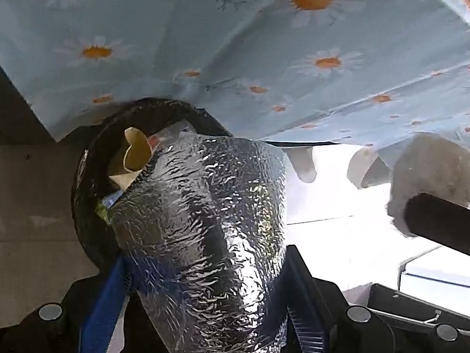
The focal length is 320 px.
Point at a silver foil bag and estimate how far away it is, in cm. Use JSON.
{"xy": [198, 227], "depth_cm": 9.0}
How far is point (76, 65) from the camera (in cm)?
23.0
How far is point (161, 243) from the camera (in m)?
0.09
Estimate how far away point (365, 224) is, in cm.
123.3
